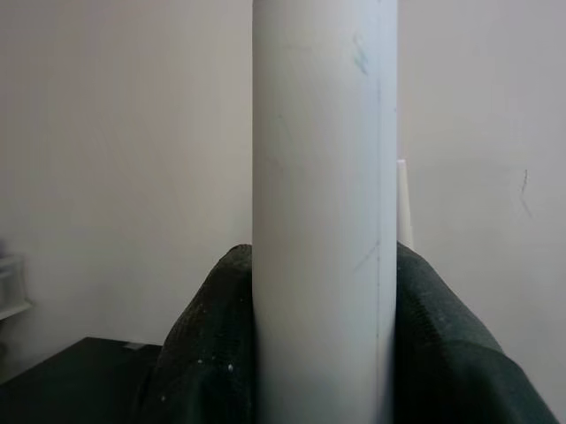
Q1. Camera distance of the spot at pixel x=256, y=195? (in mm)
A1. 67 mm

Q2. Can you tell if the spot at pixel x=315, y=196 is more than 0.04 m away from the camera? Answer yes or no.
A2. Yes

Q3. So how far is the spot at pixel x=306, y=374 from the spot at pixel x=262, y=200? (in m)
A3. 0.031 m

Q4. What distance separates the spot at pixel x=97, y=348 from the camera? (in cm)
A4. 84.7 cm

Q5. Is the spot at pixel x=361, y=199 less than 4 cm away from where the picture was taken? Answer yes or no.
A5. No

